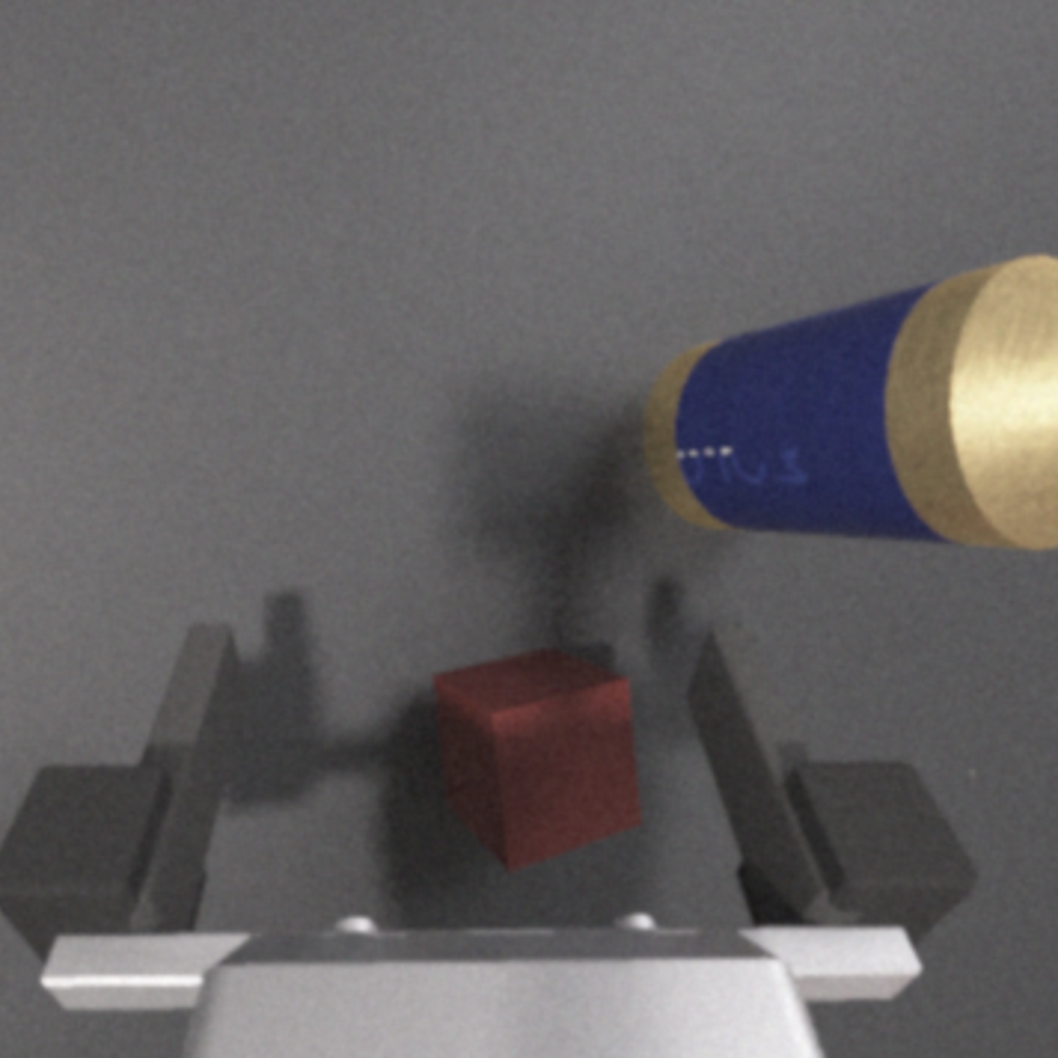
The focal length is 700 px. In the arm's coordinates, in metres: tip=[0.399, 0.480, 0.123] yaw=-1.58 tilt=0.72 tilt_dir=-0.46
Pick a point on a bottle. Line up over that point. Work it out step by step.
Bottle: at (1014, 405)
Where the gripper would land, going straight down: (390, 614)
Gap right in the image ≈ 0.089 m
Gap up in the image ≈ 0.050 m
Image right, in the arm's axes = (cos(yaw), sin(yaw)) = (cos(-1.58), sin(-1.58)) = (-0.009, -1.000)
Image up, in the arm's axes = (-sin(yaw), cos(yaw)) = (1.000, -0.009)
Move = gap right × image right + gap up × image up = 0.089 × (-0.009, -1.000) + 0.050 × (1.000, -0.009) = (0.049, -0.089) m
Target = tip + move = (0.399, 0.480) + (0.049, -0.089) = (0.448, 0.391) m
Distance to move = √(0.049² + (-0.089)²) = 0.102 m
Lined up already (within 0.02 m)? 0.102 ≥ 0.02, so no
